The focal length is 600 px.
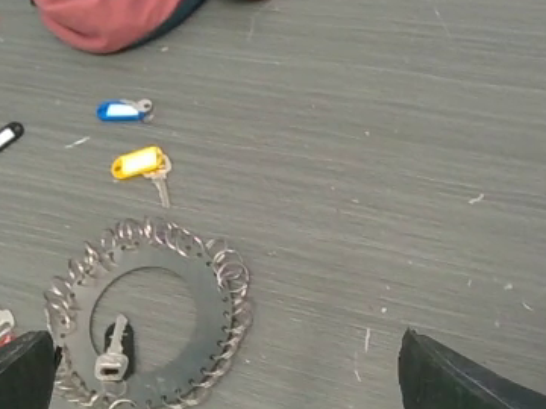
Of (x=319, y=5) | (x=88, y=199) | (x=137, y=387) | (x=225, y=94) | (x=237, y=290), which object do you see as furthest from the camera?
(x=319, y=5)

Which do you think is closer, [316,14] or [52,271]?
[52,271]

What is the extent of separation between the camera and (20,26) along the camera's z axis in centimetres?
62.8

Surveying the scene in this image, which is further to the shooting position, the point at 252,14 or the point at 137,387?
the point at 252,14

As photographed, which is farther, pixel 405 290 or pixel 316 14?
pixel 316 14

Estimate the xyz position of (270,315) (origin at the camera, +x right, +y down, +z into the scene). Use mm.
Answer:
(-2, 82, 431)

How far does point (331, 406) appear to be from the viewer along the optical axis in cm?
39.3

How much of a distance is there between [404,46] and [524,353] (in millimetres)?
280

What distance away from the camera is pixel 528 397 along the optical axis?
0.100m

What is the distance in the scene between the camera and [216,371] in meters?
0.409

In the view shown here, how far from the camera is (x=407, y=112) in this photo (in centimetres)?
50.4

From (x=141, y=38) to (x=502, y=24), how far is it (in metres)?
0.319

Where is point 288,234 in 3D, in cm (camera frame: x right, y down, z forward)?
(1.2, 2.4, 46.3)

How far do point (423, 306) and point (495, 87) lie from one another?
19.9 centimetres

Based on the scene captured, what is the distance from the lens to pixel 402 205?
1.517ft

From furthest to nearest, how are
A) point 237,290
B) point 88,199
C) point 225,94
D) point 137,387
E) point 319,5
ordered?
point 319,5
point 225,94
point 88,199
point 237,290
point 137,387

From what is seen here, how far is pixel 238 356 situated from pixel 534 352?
19.9 cm

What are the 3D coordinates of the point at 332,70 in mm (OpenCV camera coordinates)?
(51, -114, 537)

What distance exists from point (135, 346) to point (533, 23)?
16.57 inches

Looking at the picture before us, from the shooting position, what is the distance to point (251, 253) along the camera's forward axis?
1.504 feet

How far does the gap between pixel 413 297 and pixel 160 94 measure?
0.292 m

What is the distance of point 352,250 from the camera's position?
0.449 m

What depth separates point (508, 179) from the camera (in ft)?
1.513
